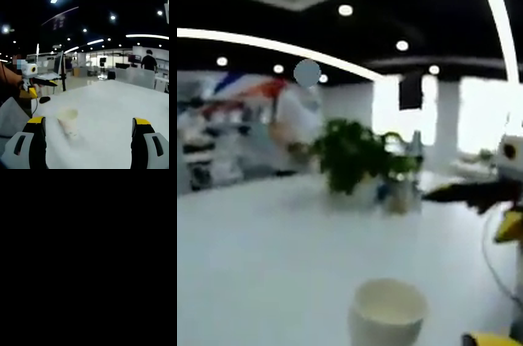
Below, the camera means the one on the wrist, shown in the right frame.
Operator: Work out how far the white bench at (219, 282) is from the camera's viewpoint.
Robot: 0.387 meters
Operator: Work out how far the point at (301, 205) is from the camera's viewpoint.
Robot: 0.904 meters
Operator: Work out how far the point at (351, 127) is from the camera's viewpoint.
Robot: 0.932 meters
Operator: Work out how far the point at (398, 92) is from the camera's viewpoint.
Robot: 2.509 meters
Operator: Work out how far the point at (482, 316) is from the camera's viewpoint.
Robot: 0.348 meters
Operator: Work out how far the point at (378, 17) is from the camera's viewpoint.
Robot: 3.567 meters
